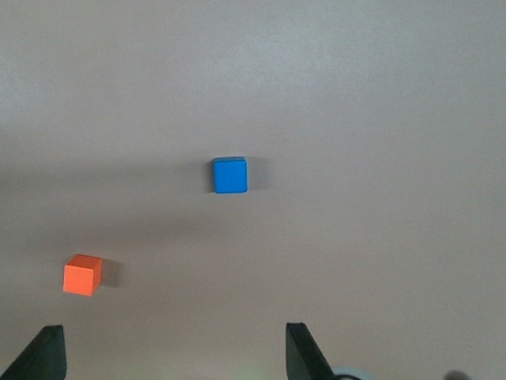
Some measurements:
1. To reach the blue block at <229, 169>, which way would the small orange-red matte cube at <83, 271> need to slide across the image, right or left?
right
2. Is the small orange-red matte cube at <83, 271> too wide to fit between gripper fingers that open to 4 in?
no
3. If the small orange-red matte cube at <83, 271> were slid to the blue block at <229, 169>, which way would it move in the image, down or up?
up
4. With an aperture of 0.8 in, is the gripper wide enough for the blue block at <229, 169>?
no
